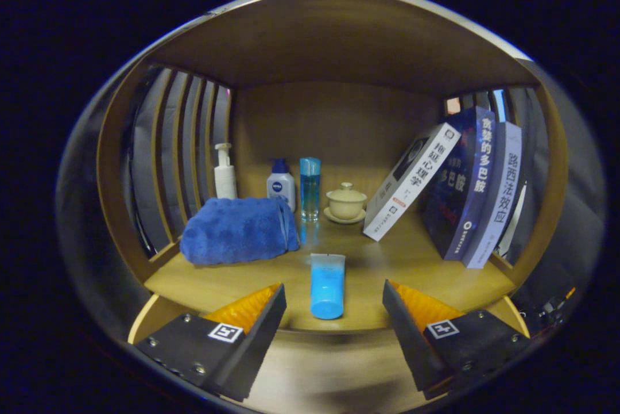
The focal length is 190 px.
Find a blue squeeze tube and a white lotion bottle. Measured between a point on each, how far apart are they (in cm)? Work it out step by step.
Blue squeeze tube: pixel (327, 284), depth ≈ 16.6 cm
White lotion bottle: pixel (281, 185), depth ≈ 38.0 cm
Offset in the image plane ≈ 18.0 cm
Depth offset = 38.0 - 16.6 = 21.4 cm
Total distance = sqrt(offset in the image plane^2 + depth offset^2) = sqrt(18.0^2 + 21.4^2) = 28.0 cm
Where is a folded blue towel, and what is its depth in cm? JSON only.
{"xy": [239, 230], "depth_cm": 22.2}
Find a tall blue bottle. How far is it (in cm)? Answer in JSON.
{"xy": [310, 188], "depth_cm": 36.5}
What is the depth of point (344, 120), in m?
0.381
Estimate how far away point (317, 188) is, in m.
0.371
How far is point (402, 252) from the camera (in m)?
0.289
